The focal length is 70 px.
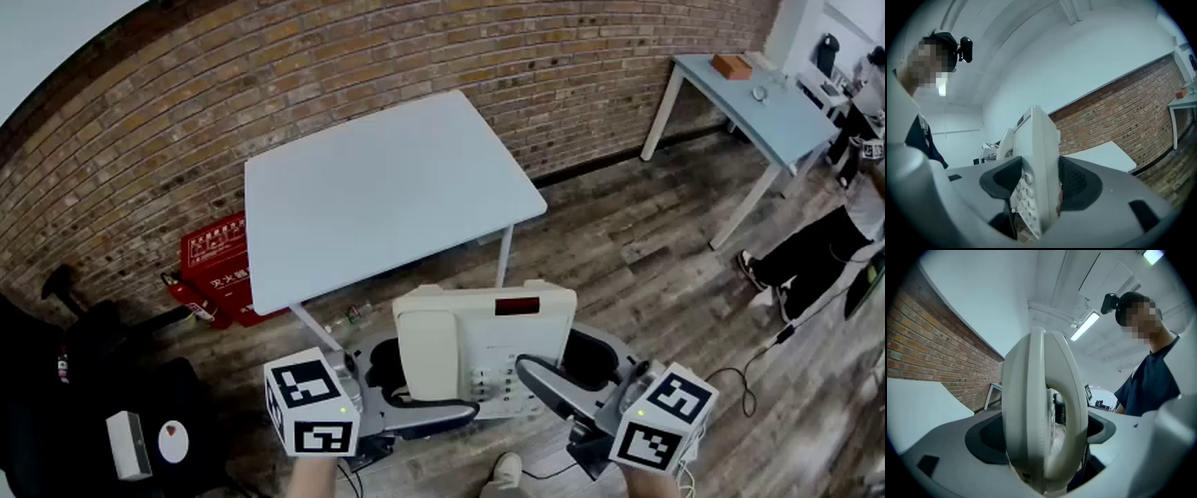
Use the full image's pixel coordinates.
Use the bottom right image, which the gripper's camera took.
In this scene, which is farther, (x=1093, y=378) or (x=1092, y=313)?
(x=1093, y=378)

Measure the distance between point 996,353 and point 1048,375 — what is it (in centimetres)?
168.1

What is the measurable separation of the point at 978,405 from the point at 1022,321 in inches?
87.73

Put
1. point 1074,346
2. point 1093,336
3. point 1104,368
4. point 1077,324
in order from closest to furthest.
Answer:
1. point 1077,324
2. point 1093,336
3. point 1074,346
4. point 1104,368

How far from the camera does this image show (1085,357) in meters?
3.487

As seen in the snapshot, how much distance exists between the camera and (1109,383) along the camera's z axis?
3.749 meters

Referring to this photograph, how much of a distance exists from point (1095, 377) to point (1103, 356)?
132.3cm

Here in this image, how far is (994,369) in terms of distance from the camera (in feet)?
4.930

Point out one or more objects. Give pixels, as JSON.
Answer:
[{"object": "telephone", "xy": [1042, 415]}]

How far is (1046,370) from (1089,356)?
169.44 inches

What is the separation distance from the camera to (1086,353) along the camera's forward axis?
3.333m

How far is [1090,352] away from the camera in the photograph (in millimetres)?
3065

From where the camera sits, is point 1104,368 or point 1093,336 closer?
point 1093,336

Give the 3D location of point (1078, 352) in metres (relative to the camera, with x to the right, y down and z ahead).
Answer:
(1.803, -1.080, 3.426)

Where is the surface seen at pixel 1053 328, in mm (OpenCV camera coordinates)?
(373, -1547, 2270)

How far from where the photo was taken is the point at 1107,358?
2930mm

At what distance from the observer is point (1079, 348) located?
317.2 centimetres

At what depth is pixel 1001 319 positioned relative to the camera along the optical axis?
35.04 inches
